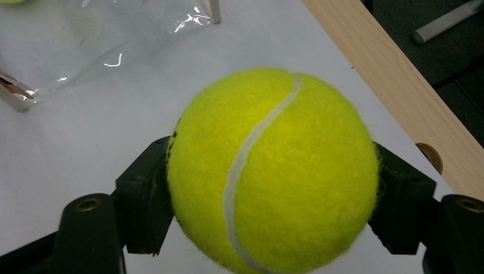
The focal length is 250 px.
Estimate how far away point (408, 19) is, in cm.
117.6
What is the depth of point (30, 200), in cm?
23.1
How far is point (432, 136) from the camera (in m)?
0.32
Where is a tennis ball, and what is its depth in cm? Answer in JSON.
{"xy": [273, 163], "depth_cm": 5.7}
